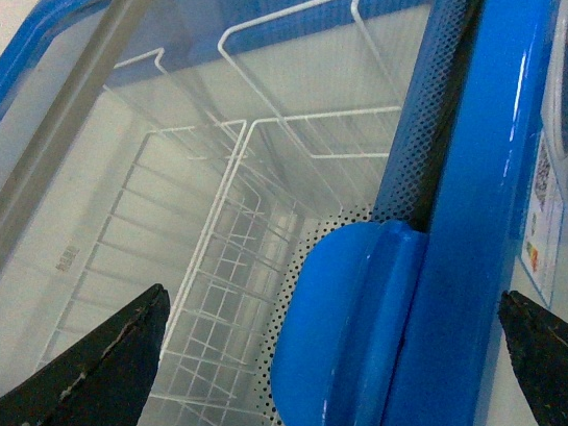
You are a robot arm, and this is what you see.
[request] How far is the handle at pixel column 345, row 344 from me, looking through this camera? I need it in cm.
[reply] ~12.2 centimetres.
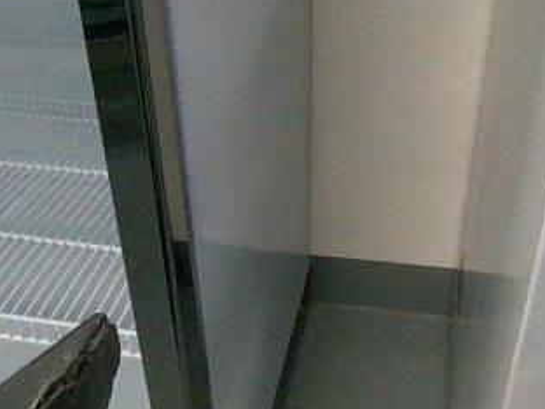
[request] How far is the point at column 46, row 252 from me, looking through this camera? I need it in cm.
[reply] ~73.4 centimetres.
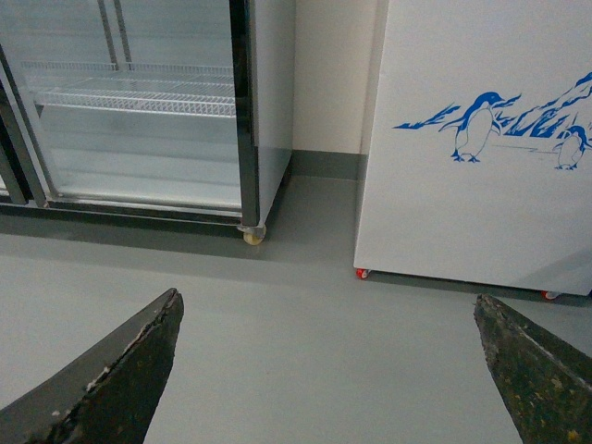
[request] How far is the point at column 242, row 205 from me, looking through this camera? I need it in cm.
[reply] ~78.7 centimetres.
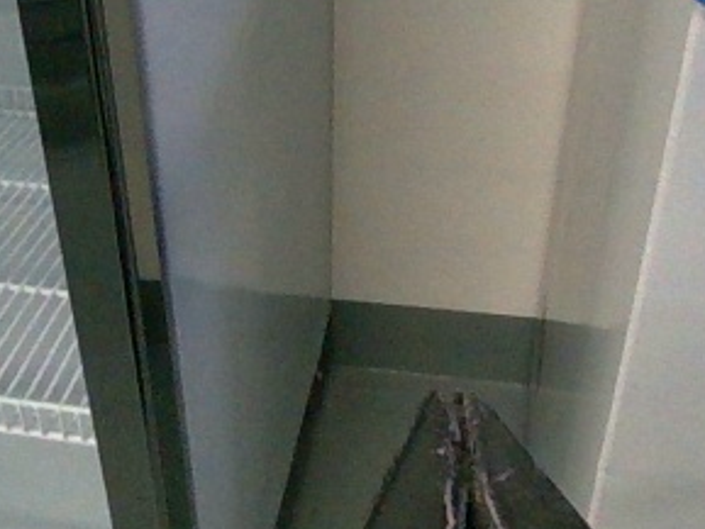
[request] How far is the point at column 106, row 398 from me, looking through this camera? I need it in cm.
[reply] ~50.4 centimetres.
